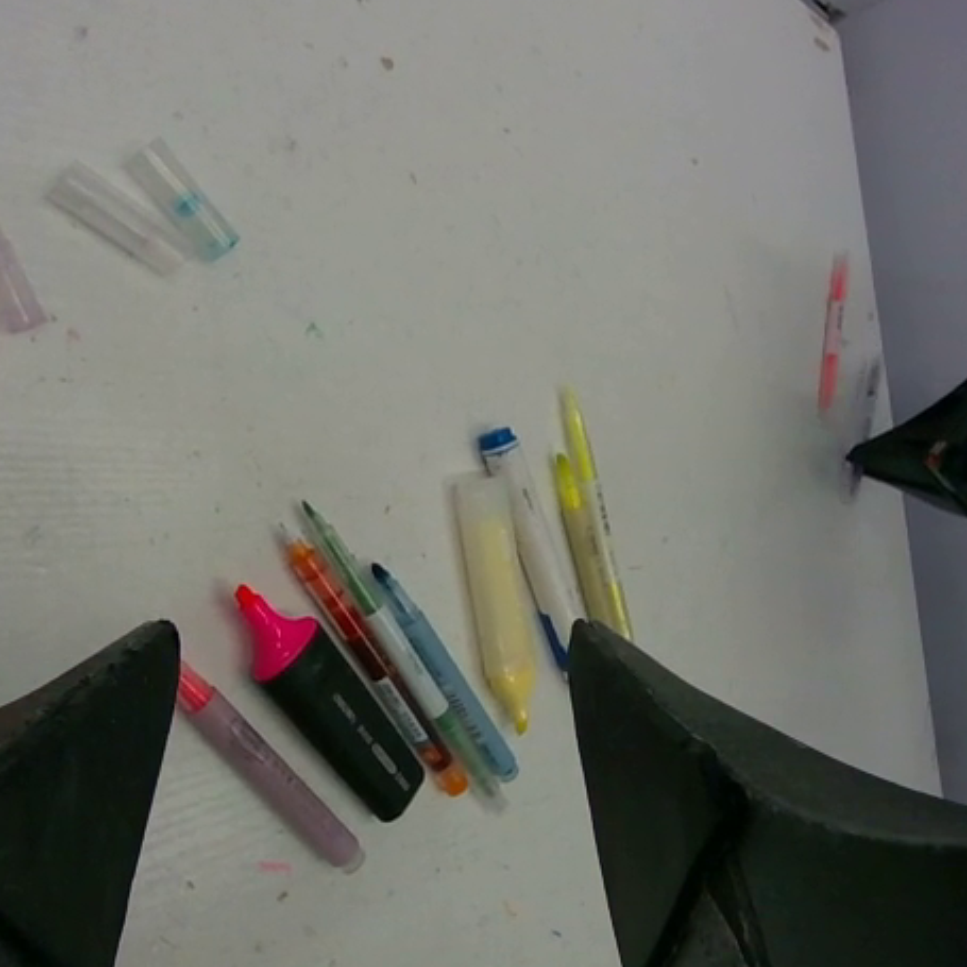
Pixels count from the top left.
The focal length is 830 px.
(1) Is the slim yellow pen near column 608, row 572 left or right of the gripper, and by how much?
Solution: 9.1 centimeters right.
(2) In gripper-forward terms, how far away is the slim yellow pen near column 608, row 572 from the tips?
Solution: 14.6 centimeters.
